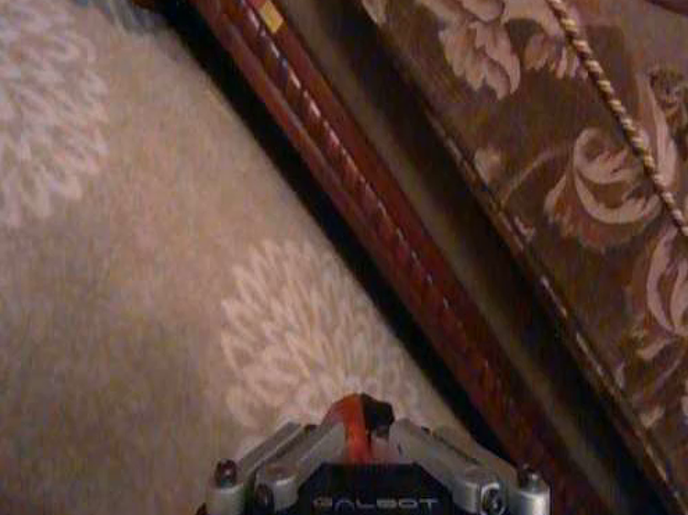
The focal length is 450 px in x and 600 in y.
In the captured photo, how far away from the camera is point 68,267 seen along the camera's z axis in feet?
1.27

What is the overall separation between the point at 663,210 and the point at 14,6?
2.503 ft

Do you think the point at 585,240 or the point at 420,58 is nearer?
the point at 420,58

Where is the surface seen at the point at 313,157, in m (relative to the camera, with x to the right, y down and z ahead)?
(-0.043, -0.107, 0.645)

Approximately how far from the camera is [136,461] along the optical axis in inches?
14.38

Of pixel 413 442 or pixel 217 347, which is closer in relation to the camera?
pixel 413 442

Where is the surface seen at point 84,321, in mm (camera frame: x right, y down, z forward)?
(-221, 41, 380)

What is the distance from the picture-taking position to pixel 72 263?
1.290 feet

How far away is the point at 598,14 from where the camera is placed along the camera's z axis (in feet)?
1.70

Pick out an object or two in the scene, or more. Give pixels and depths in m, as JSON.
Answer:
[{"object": "red bag", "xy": [356, 419], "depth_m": 0.184}]

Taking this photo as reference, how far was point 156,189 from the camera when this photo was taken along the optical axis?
1.661 feet

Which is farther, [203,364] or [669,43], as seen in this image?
[669,43]

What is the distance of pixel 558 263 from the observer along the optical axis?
0.59m

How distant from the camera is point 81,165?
17.40 inches

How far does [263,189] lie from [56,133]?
28.6cm

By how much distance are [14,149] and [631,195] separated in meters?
0.67

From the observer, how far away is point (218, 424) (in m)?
0.44

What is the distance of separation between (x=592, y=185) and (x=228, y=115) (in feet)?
1.65
